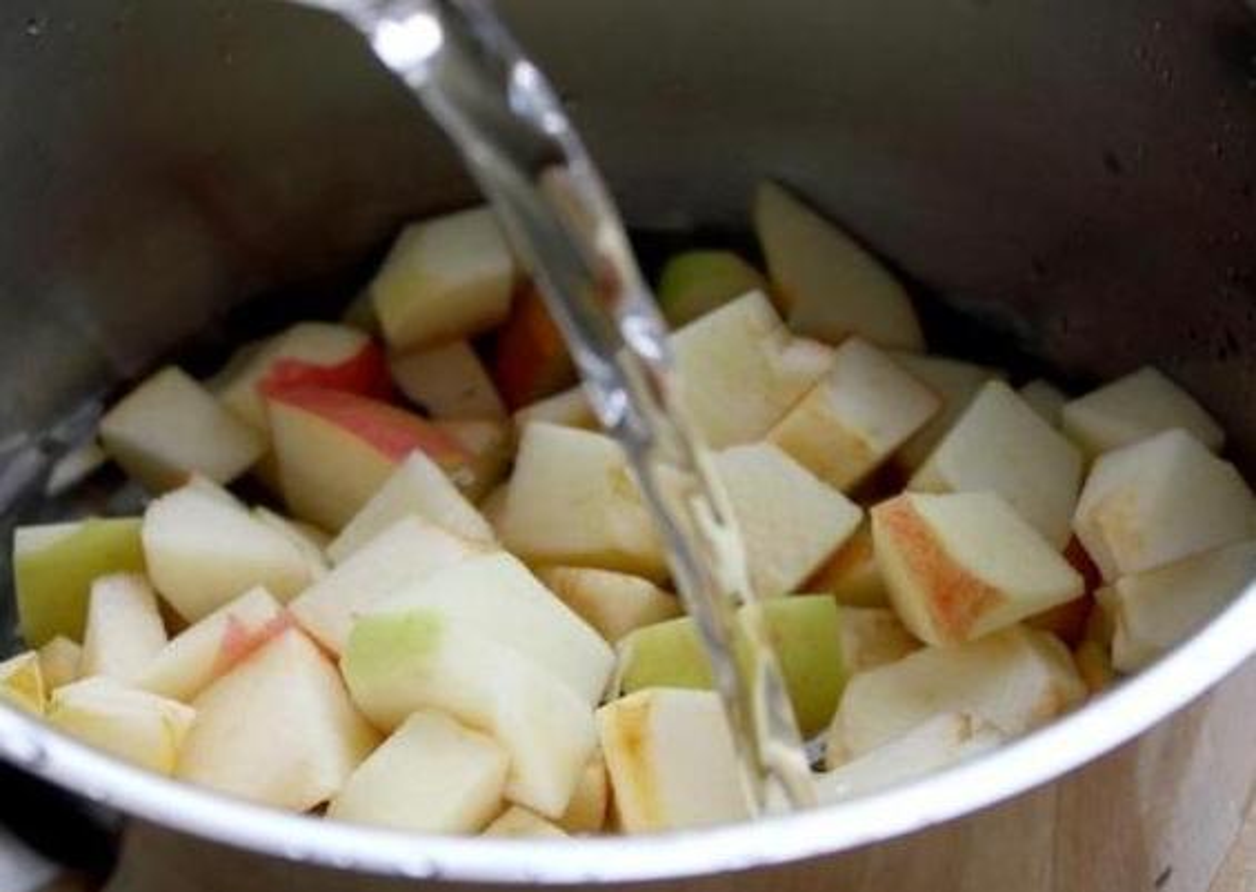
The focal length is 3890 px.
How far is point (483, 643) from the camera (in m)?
0.54
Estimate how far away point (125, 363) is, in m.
0.63
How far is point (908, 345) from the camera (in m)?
0.63
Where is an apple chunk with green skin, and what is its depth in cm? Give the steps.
Position in the image: (474, 697)
Endpoints: (354, 628), (585, 761)
Size in the image = √((585 - 354)² + (761 - 628)²) = 267 px
Actual size ≈ 3.7 cm
Depth = focal length × actual size / size in the image = 3890 × 3.7 / 267 = 53.9 cm
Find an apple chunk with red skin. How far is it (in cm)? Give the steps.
Position in the image: (965, 566)
Endpoints: (874, 541), (1081, 592)
Size in the image = √((1081 - 874)² + (592 - 541)²) = 213 px
Actual size ≈ 3.1 cm
Depth = focal length × actual size / size in the image = 3890 × 3.1 / 213 = 56.6 cm
